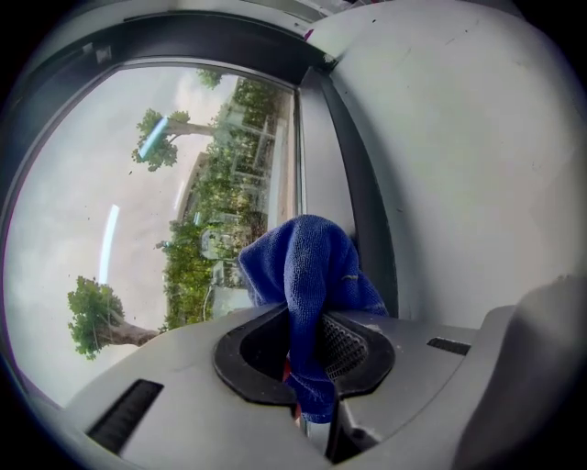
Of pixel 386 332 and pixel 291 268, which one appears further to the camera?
pixel 291 268

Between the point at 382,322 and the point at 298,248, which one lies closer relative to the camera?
the point at 382,322

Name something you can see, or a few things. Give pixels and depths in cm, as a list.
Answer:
- blue cloth (311, 274): 8.2 cm

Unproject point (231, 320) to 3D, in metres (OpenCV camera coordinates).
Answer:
(-0.035, 0.046, 0.063)

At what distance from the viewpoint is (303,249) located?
0.09 metres

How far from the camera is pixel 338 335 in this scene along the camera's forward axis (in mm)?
66

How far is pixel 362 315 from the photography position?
0.07 metres

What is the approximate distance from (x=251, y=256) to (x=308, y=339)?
7.0 cm

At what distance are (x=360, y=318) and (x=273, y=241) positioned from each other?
0.240 ft

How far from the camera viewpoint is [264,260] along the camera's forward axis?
3.73 inches

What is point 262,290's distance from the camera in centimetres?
9.5

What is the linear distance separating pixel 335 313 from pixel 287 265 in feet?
0.14

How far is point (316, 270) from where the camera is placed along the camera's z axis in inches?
3.30

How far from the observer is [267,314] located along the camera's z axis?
74mm

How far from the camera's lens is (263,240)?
0.10 m

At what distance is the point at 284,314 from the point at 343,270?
0.05 metres

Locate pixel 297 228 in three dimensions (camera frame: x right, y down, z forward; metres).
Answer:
(0.000, -0.004, 0.095)
